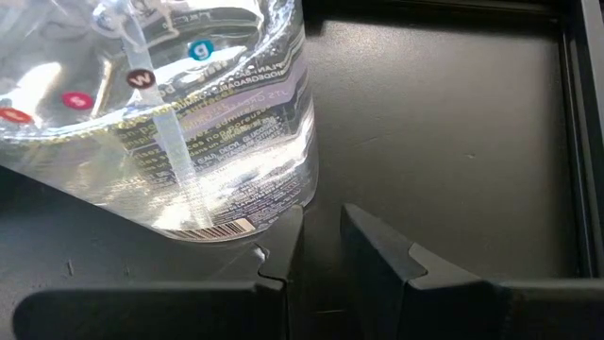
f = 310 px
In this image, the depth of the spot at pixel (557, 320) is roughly 36 mm.
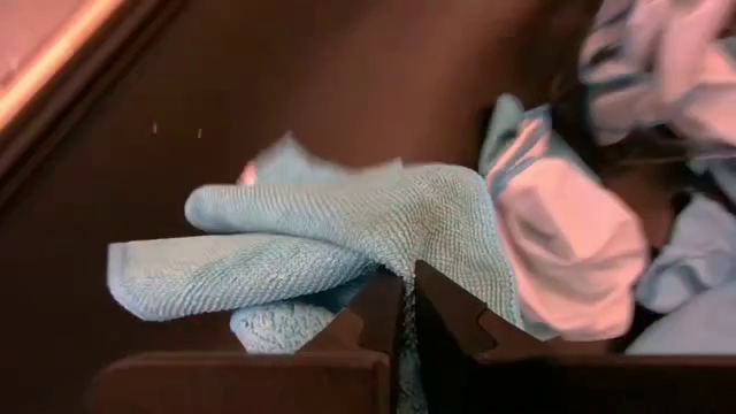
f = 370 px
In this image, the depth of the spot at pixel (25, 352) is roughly 256 mm.
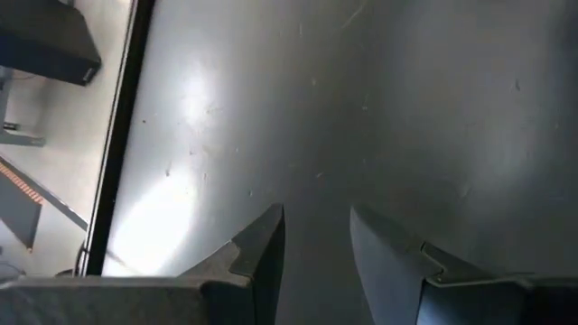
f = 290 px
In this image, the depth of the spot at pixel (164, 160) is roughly 430 mm.
